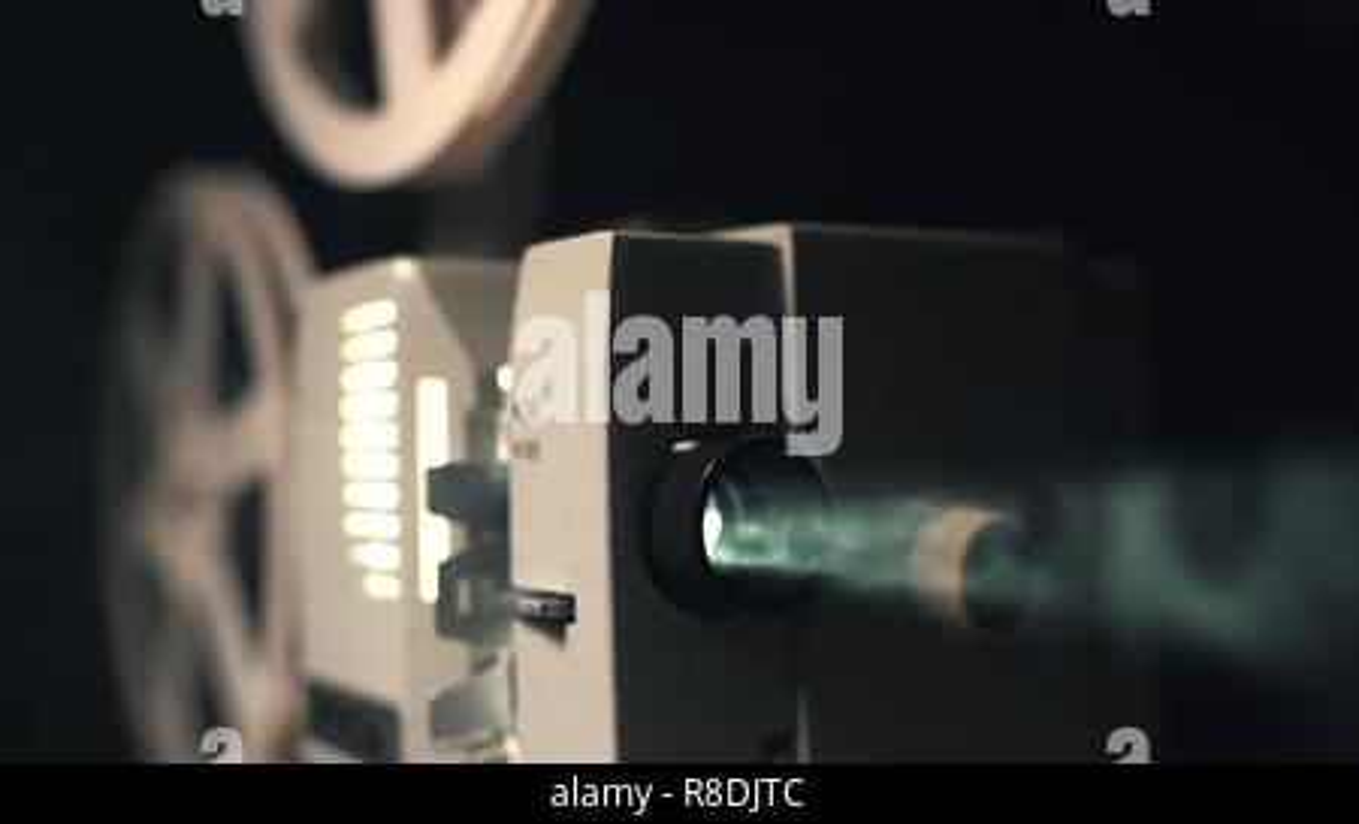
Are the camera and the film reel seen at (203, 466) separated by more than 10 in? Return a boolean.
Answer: True
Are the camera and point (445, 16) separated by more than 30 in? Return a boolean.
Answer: False
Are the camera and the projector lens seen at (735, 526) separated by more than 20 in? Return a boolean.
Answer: False
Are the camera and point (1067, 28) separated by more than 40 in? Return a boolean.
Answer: False
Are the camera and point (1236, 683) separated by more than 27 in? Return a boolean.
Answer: False
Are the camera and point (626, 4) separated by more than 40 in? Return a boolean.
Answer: False
